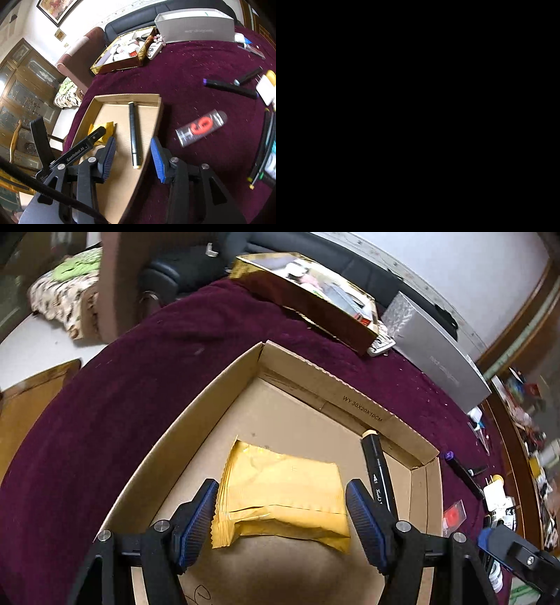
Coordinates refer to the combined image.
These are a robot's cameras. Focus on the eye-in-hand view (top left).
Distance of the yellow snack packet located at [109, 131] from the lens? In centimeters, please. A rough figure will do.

23 cm.

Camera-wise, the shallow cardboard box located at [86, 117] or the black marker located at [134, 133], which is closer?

The black marker.

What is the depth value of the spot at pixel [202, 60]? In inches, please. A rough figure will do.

8 in.

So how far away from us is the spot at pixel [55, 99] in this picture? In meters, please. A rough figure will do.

2.07 m.

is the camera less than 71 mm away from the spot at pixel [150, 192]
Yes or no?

No.

